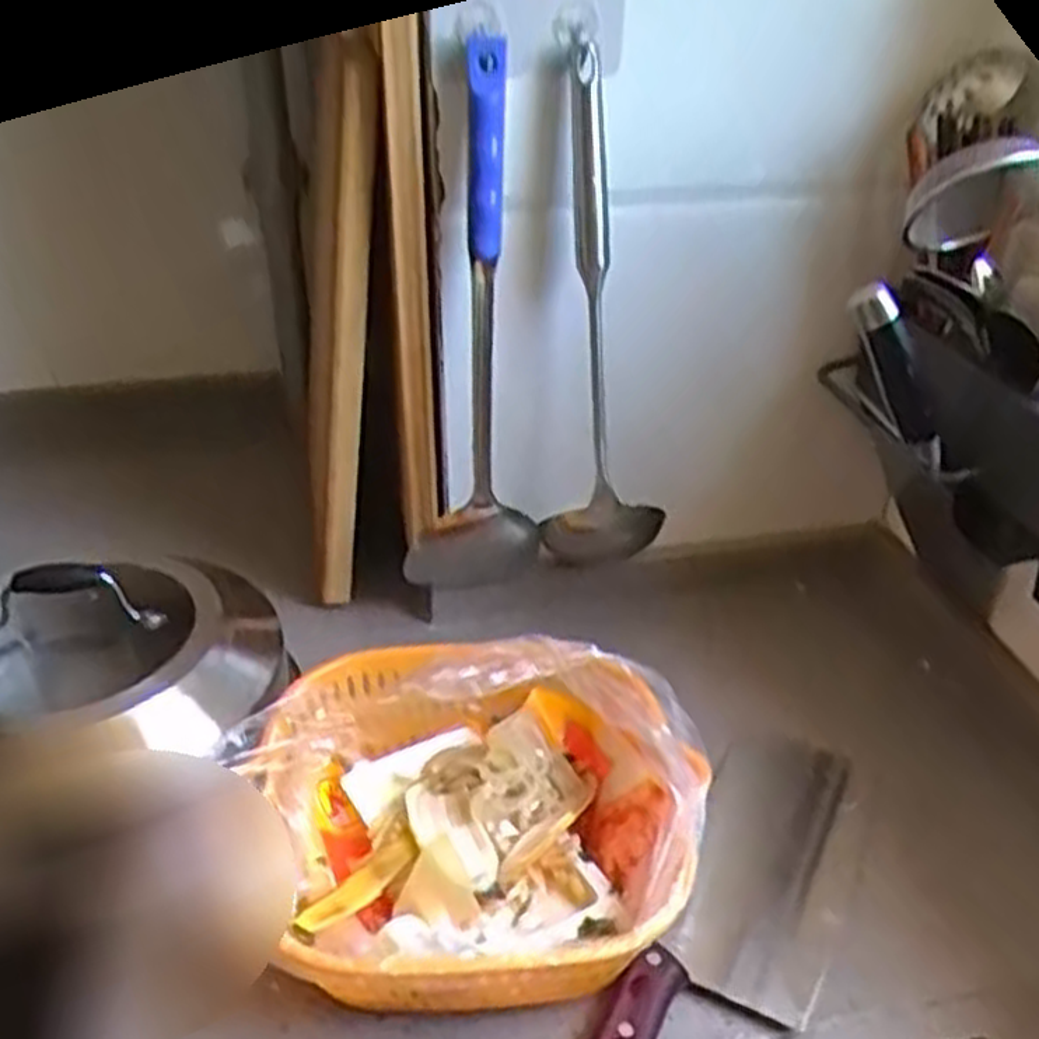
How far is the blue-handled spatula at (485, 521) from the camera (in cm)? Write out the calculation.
Endpoints: (503, 34), (440, 589)
True span ≈ 37.7 cm
Span in the image = √((503 − 440)² + (589 − 34)²) = 559 px
Focal length ≈ 1050 px
Distance = focal length × true span / span in the image = 1050 × 37.7 / 559 = 70.8 cm
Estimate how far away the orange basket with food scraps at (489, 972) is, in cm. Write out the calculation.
Endpoints: (285, 932), (666, 932)
True span ≈ 20.9 cm
Span in the image = 666 − 285 = 381 px
Distance = focal length × true span / span in the image = 1050 × 20.9 / 381 = 57.6 cm
